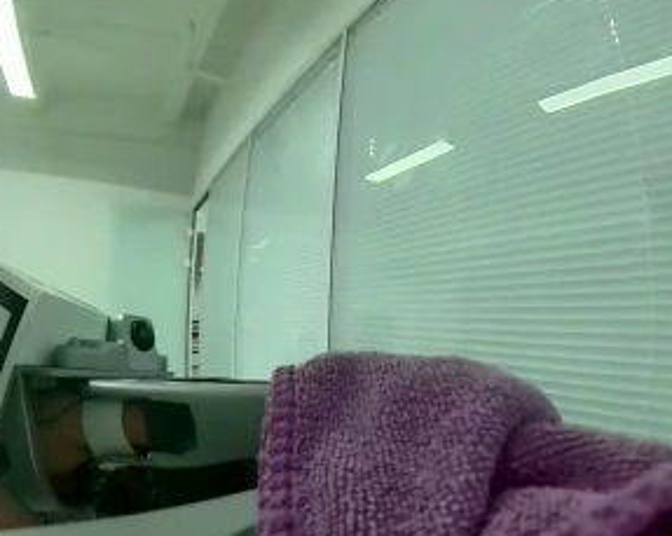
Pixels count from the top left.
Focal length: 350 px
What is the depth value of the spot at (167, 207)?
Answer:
3.84 m.
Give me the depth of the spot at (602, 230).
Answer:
0.49 m.
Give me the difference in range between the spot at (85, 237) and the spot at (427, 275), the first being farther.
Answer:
2.54 m.
